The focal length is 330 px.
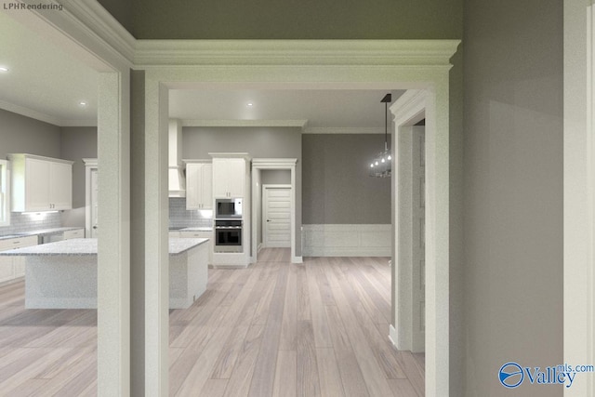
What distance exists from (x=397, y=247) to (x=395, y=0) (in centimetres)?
211

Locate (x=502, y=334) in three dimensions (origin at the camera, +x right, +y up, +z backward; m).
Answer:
(0.94, -0.62, -1.53)

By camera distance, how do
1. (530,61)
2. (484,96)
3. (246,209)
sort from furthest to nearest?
(246,209) → (484,96) → (530,61)

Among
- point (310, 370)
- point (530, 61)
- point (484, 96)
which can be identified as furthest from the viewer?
point (310, 370)

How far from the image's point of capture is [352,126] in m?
8.02

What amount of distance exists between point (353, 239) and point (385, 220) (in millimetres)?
902

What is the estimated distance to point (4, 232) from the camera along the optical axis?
19.8 ft

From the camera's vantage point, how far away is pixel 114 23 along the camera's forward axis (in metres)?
1.68

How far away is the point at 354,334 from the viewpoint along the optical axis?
3604 mm

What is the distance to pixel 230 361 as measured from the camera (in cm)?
301

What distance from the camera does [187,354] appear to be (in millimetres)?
3137

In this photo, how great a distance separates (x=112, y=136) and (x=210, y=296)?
372 centimetres

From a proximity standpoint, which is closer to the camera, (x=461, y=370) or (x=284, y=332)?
(x=461, y=370)

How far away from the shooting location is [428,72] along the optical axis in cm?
190

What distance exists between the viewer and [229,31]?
1910 mm

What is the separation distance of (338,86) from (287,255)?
7320 mm

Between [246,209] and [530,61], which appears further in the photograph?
[246,209]

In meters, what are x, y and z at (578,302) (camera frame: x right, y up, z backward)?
(0.93, -0.35, -1.11)

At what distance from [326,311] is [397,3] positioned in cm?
356

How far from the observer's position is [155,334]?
6.29ft

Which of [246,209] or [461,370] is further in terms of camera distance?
[246,209]

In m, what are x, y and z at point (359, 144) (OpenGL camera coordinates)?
(1.51, 1.32, -8.19)

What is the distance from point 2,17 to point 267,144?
4.90 m
